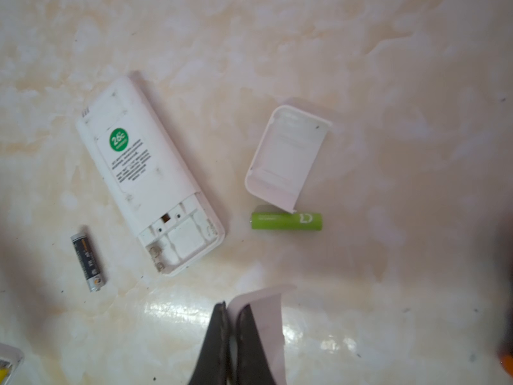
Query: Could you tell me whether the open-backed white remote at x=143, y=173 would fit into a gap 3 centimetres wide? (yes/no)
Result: no
